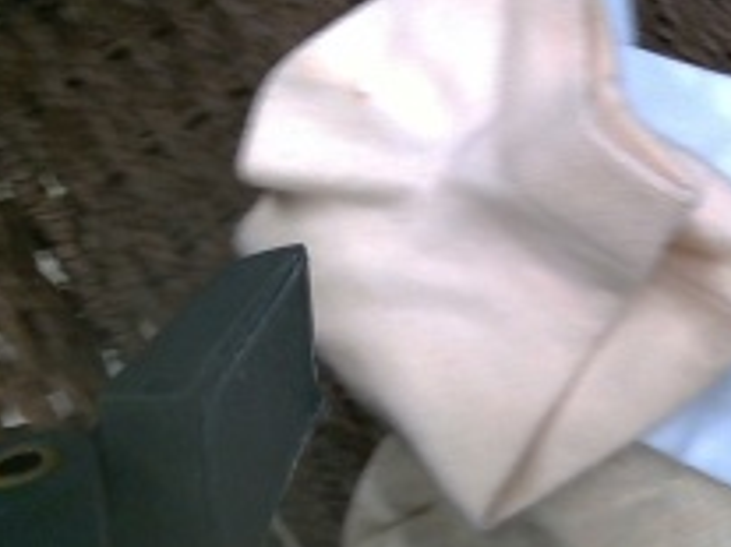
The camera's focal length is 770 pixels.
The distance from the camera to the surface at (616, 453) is 148 mm.
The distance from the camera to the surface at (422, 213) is 152 mm.
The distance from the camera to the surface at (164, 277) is 191 mm.
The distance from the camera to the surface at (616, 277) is 132 mm.
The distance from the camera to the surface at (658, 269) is 135 mm.
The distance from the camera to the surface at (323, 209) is 162 mm.
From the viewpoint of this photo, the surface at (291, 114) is 162 mm away.
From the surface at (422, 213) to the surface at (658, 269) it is 47 mm.
